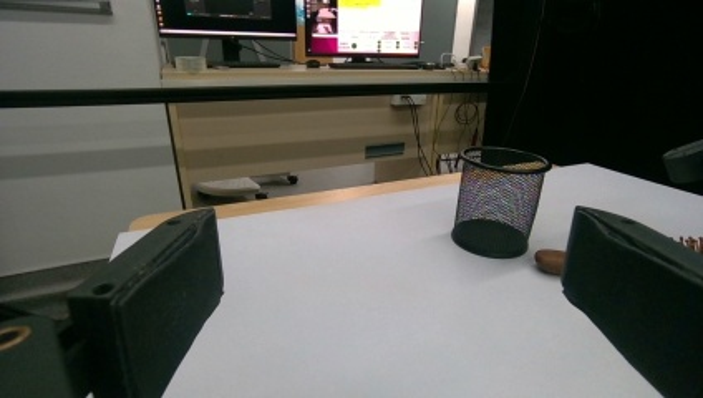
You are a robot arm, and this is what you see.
estimated width of the cup at [504, 171]:
75 millimetres
